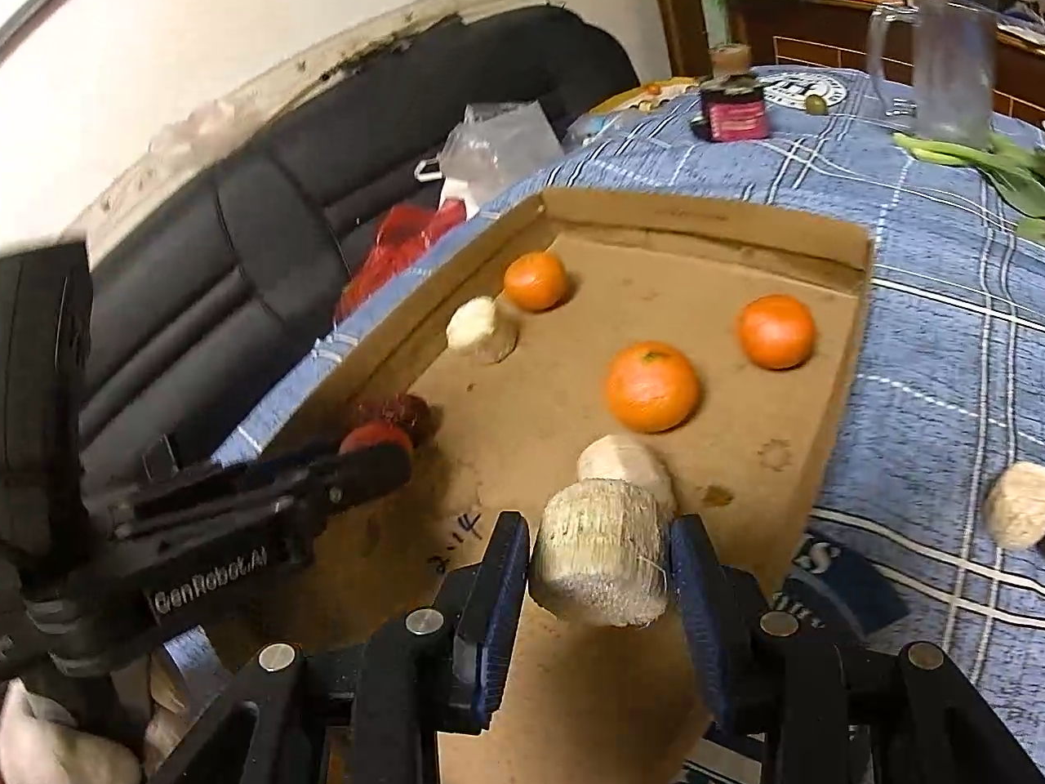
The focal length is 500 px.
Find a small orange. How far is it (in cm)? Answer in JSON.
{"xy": [650, 387], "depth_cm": 18.2}
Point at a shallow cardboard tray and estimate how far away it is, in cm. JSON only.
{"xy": [600, 715], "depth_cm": 13.2}
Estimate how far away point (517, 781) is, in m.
0.12
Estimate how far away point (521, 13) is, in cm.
97.0
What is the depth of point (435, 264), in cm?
32.1
